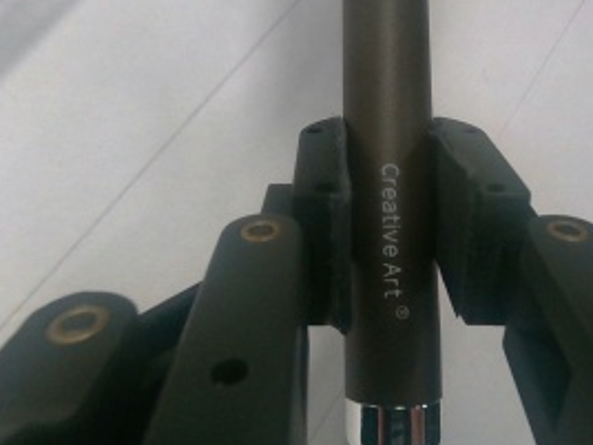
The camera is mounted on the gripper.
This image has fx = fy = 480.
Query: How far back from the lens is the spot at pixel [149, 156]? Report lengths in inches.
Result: 6.5 inches.
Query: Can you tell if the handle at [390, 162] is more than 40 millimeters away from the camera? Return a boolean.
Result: True
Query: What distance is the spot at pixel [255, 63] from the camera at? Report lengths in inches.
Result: 6.8 inches.
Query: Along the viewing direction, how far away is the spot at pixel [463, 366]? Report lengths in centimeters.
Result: 15.0 centimeters.
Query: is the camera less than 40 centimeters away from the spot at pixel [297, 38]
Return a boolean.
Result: True
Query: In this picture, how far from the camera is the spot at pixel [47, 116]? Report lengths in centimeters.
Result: 16.7 centimeters.
